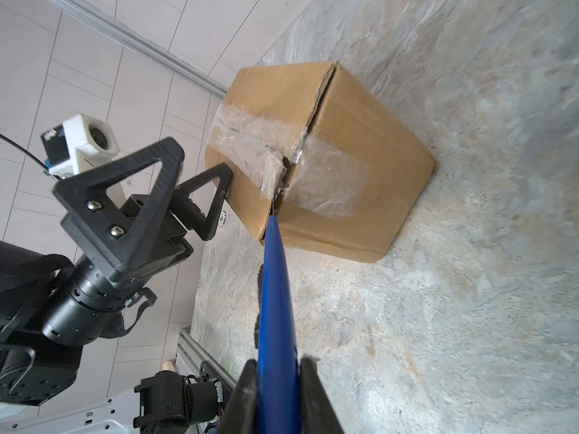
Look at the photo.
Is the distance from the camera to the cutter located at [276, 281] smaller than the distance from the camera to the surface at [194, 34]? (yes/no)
Yes
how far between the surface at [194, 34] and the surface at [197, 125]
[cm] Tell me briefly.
From the surface at [194, 34] to the surface at [197, 125] it is 22.3 centimetres.
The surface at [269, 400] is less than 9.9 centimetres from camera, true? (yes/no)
Yes
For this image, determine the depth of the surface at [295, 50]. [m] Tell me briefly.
Looking through the camera, the surface at [295, 50] is about 0.534 metres away.
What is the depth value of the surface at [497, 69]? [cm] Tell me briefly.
From where the picture was taken, the surface at [497, 69] is about 24.1 centimetres away.
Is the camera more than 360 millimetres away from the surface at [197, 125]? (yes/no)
Yes
